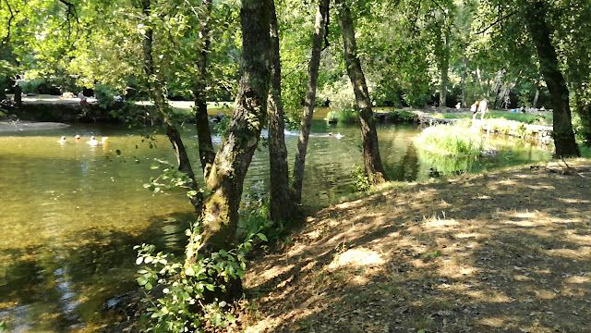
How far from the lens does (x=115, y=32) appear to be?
19.2 feet

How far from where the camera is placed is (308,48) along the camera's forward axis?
1311 cm

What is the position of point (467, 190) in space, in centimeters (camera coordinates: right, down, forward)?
(343, 47, 830)

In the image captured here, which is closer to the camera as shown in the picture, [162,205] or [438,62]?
[438,62]

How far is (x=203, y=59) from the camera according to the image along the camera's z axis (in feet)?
21.7

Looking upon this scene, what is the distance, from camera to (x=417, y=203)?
7.82 meters

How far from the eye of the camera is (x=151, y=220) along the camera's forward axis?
1177cm

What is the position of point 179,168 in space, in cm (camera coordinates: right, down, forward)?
(-201, 4, 721)

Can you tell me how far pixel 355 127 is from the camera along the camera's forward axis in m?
37.3

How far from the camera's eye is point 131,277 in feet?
26.8

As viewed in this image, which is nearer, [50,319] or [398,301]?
[398,301]

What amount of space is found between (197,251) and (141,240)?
588cm

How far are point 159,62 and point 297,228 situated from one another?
452 cm

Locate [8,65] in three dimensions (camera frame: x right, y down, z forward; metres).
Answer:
(-2.89, -1.02, 4.19)

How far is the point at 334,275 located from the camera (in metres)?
5.57

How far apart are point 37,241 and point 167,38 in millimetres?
7173

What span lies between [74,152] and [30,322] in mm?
18824

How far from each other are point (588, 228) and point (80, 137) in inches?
1197

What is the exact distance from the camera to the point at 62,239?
33.8 feet

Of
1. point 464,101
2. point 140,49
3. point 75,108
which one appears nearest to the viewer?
point 140,49

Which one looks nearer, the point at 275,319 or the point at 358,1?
the point at 275,319

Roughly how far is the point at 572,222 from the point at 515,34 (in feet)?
23.5

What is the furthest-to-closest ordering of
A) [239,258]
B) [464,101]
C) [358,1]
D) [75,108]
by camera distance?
1. [464,101]
2. [75,108]
3. [358,1]
4. [239,258]
